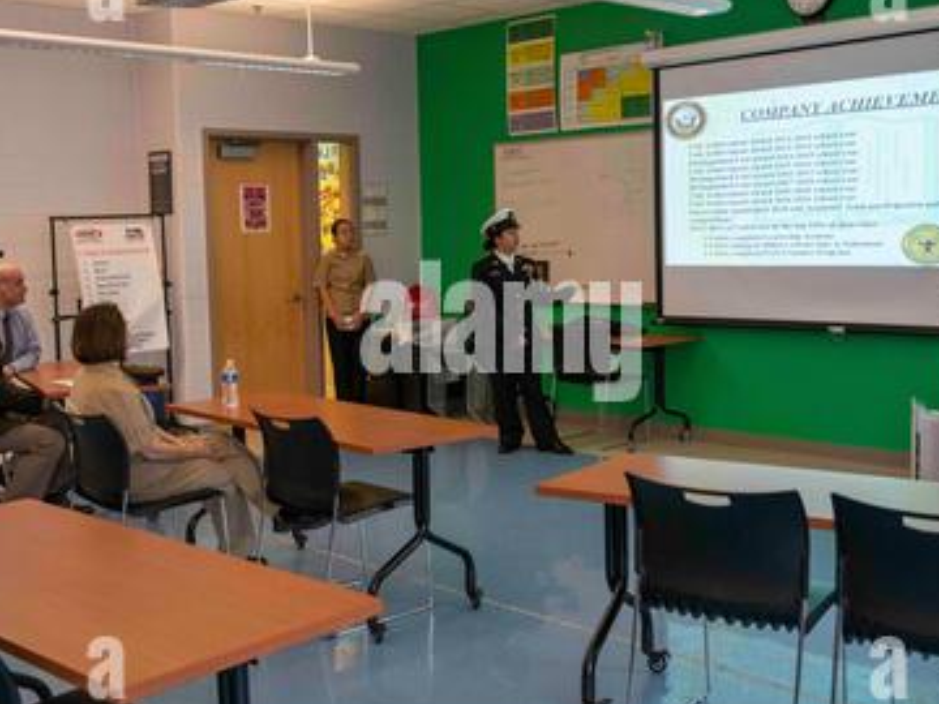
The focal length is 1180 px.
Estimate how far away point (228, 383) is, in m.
5.127
